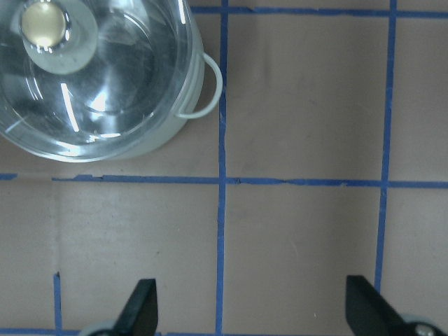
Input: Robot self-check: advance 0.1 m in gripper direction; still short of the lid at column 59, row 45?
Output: Yes.
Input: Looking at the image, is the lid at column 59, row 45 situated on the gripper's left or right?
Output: Left.
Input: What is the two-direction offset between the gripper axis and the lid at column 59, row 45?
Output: 0.152 m left, then 0.148 m up.
